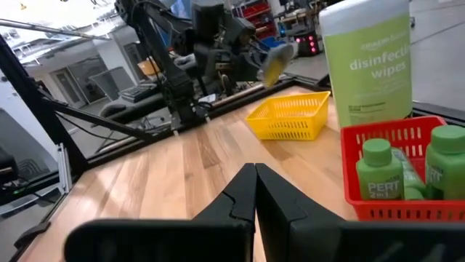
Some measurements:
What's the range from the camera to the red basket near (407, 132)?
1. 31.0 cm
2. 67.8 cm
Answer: 1.
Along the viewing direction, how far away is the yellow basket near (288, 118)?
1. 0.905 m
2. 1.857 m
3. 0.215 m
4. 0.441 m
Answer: 4.
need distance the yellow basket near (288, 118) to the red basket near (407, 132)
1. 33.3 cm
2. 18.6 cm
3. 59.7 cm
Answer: 2.
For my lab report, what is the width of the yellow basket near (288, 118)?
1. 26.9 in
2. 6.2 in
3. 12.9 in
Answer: 2.
